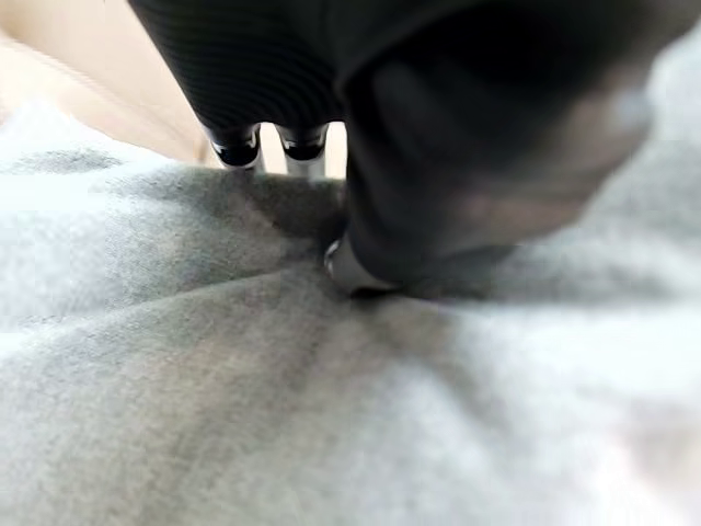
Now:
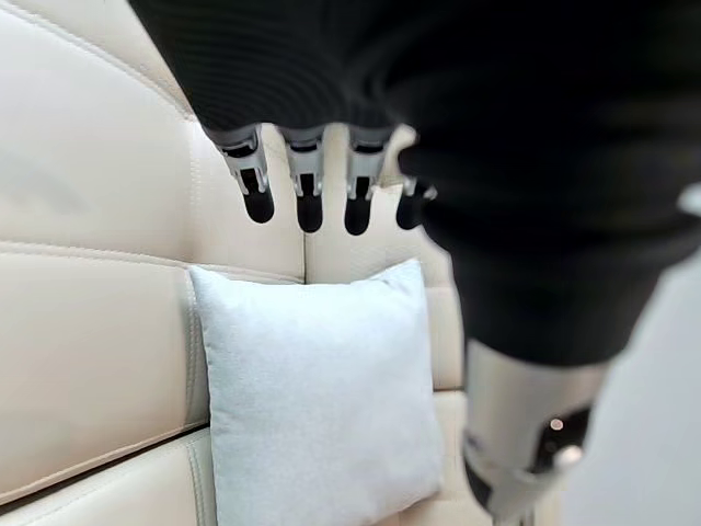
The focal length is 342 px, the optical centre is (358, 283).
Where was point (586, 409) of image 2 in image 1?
on the gripper
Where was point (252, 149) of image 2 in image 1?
on the gripper
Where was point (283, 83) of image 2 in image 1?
on the gripper
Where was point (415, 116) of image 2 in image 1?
on the gripper
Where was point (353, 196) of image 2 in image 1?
moved
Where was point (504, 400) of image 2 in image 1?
moved
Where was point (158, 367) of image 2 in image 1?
out of view
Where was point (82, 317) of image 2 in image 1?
out of view
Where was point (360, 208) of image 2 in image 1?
moved
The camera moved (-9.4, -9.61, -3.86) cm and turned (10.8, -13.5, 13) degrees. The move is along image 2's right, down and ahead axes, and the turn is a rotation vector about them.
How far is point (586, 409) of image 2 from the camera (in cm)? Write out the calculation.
Same point in image 1: it moves with the camera, so can't triangulate
Estimated depth ≈ 6.8 cm
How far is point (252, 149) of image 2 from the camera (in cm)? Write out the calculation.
Same point in image 1: it moves with the camera, so can't triangulate
Estimated depth ≈ 12.3 cm
